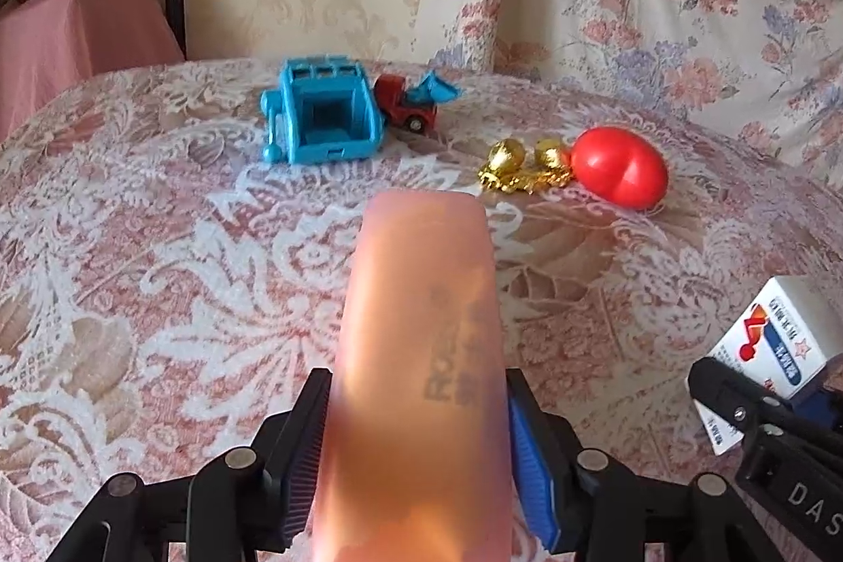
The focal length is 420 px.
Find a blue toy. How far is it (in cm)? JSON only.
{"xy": [324, 115], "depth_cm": 24.7}
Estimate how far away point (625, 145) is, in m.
0.230
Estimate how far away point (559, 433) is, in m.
0.087
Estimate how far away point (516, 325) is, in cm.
17.6
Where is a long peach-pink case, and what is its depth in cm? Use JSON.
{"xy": [411, 526], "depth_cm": 8.1}
